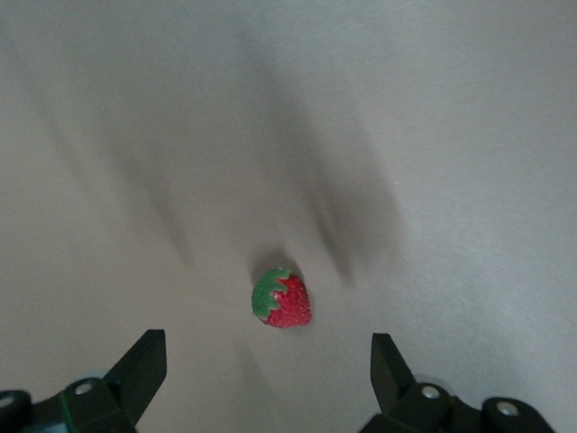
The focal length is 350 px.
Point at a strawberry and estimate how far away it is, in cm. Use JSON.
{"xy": [281, 304], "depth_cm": 18.1}
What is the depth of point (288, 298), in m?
0.182
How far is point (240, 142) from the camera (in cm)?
18.8
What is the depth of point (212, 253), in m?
0.204
